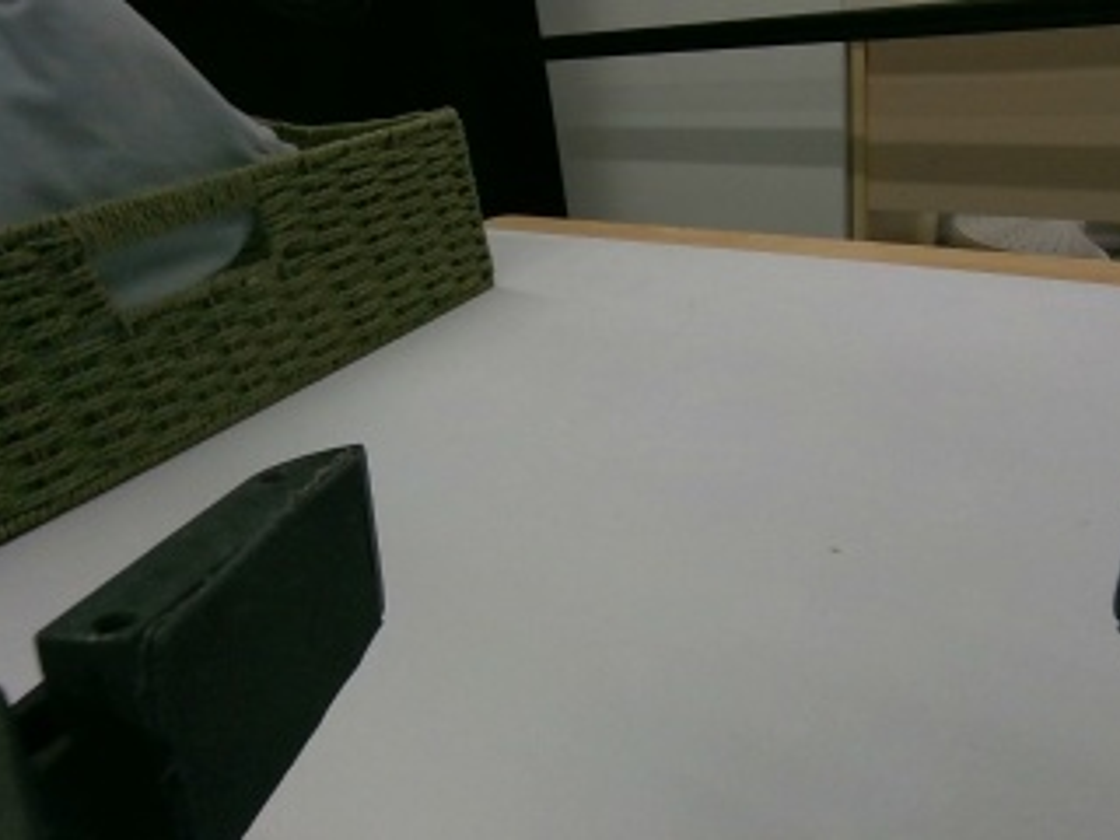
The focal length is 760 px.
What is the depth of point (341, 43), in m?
1.368
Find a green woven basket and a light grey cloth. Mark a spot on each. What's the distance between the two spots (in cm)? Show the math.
Green woven basket: at (89, 386), depth ≈ 34.1 cm
Light grey cloth: at (103, 124), depth ≈ 34.5 cm
Difference across the image ≈ 12.1 cm
Depth difference = 34.5 − 34.1 = 0.4 cm
Total distance = √(difference across the image² + depth difference²) = √(12.1² + 0.4²) = 12.1 cm
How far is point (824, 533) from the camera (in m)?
0.270
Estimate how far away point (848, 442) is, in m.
0.318
